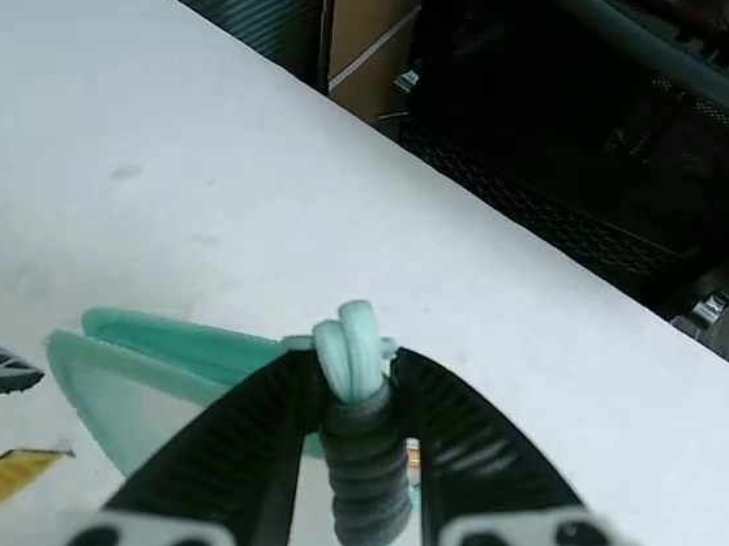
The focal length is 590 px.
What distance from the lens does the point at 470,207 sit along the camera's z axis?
1.793 ft

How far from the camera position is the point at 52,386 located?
0.378 meters

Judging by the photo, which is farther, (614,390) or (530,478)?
(614,390)

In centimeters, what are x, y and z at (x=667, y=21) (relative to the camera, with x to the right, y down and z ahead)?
(58.0, -48.3, 110.7)

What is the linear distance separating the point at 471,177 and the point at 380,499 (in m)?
0.640

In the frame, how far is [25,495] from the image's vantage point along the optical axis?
34.2 centimetres

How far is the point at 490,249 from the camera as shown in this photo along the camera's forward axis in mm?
524

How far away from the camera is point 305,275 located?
18.34 inches

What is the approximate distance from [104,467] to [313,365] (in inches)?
11.24

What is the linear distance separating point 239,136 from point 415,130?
1.031 ft

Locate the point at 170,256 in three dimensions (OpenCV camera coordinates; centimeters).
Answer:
(-14.7, -1.3, 45.0)

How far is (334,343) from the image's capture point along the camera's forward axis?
0.425ft

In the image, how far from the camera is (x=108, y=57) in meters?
0.553

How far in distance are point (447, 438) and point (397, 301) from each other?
36.9 cm

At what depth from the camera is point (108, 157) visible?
19.28 inches

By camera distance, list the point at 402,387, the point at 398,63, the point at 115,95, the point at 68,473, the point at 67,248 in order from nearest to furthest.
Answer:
the point at 402,387 → the point at 68,473 → the point at 67,248 → the point at 115,95 → the point at 398,63

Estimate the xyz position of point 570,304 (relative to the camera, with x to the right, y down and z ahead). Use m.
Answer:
(0.180, 0.027, 0.508)

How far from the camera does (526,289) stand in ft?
1.661

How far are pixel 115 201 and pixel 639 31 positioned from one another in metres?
0.419

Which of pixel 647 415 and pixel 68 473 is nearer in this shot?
pixel 68 473

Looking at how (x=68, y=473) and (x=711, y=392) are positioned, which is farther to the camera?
(x=711, y=392)

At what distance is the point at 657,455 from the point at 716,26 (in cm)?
98.1

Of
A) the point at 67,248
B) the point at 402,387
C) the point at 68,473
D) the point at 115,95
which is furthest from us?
the point at 115,95
